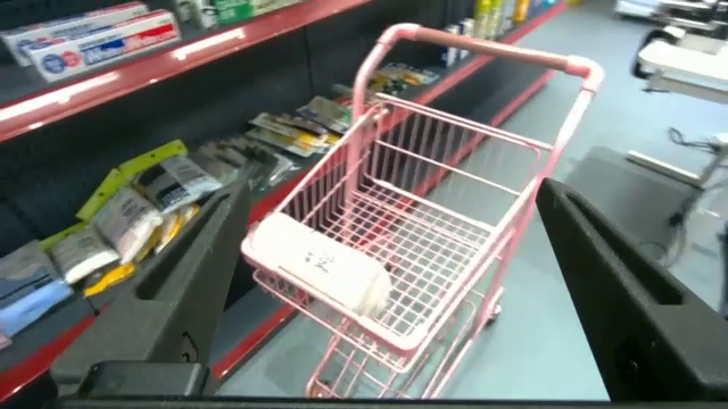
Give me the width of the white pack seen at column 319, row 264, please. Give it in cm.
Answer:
7.1cm.
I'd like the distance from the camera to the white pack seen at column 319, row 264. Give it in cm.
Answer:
52.7cm.
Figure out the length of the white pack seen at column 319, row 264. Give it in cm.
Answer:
22.6cm.
